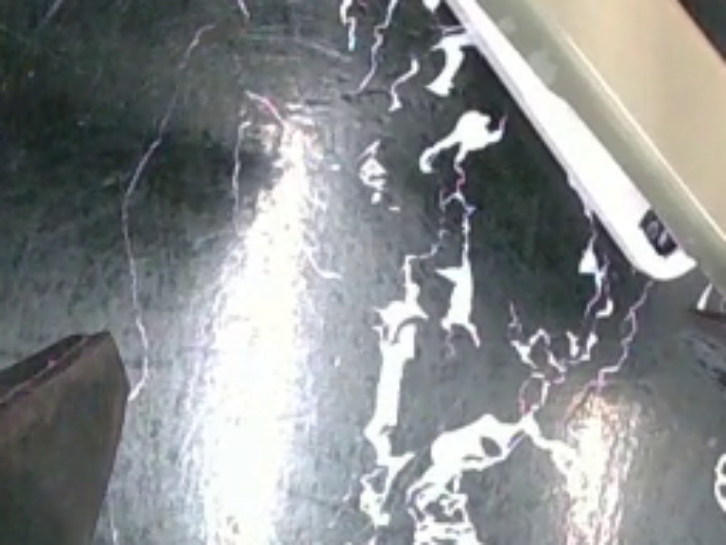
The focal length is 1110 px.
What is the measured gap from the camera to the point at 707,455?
306mm

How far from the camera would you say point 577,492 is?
0.293 m

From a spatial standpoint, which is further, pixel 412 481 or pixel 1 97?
pixel 412 481

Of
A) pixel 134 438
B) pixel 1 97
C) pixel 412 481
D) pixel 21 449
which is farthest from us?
pixel 412 481

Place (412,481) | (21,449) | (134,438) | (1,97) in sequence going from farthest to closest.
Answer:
(412,481) → (134,438) → (1,97) → (21,449)

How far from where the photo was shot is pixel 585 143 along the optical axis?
0.269 m

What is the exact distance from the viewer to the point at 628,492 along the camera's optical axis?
299mm

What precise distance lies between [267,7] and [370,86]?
29mm

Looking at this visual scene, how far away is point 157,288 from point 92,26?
0.057m

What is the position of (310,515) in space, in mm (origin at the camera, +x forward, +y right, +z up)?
(267, -12, -57)

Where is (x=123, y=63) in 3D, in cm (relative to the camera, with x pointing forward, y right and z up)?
(23.1, -4.9, 4.3)

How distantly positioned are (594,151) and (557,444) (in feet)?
0.252

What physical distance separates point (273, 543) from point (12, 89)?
0.119 metres

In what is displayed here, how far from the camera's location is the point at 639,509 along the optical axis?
302 millimetres

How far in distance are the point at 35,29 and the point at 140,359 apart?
73 millimetres

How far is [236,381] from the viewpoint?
0.254 m

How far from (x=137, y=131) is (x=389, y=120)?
57mm

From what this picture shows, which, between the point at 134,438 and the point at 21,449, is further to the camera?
the point at 134,438

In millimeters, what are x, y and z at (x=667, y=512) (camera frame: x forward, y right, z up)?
(305, 85, -67)

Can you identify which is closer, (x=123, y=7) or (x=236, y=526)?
(x=123, y=7)

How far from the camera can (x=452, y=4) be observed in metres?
0.248

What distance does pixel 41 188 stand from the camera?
231 millimetres

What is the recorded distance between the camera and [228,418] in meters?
0.255
